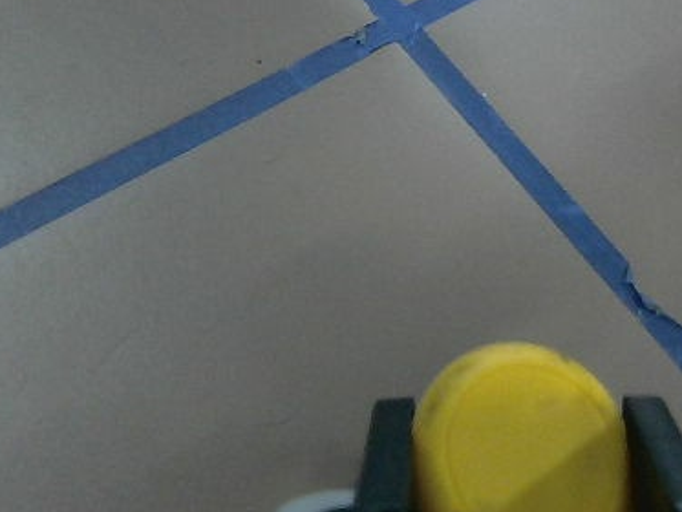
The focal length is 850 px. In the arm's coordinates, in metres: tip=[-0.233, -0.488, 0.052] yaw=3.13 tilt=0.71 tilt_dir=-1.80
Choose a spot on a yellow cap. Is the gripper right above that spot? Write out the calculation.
Yellow cap: at (522, 485)
Spot straight below the gripper: (517, 452)
Offset right in the picture ≈ -0.007 m
Offset up in the picture ≈ -0.012 m
Picture right, in the arm's axes = (cos(yaw), sin(yaw)) = (cos(3.13), sin(3.13)) = (-1.000, 0.012)
Picture up, in the arm's axes = (-sin(yaw), cos(yaw)) = (-0.012, -1.000)
Move = offset right × picture right + offset up × picture up = -0.007 × (-1.000, 0.012) + (-0.012) × (-0.012, -1.000) = (0.007, 0.012) m
Target = tip + move = (-0.233, -0.488) + (0.007, 0.012) = (-0.226, -0.476) m
Length of the move = √(0.007² + 0.012²) = 0.014 m
Lined up (within 0.02 m)? 0.014 < 0.02, so yes
